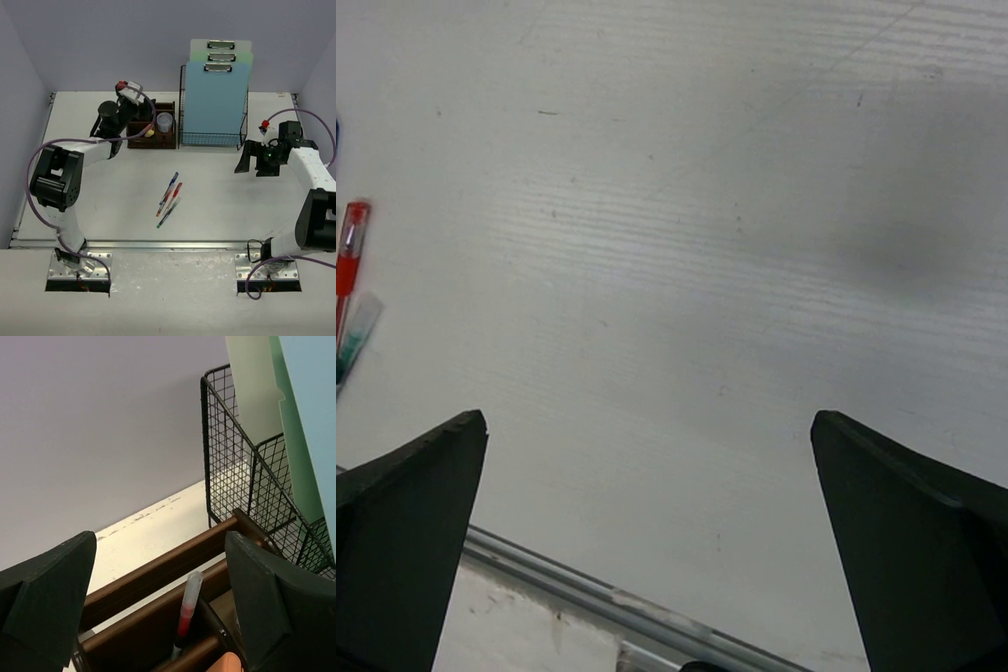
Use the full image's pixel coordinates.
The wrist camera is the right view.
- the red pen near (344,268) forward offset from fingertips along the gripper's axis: 16.6 centimetres
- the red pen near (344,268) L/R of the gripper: left
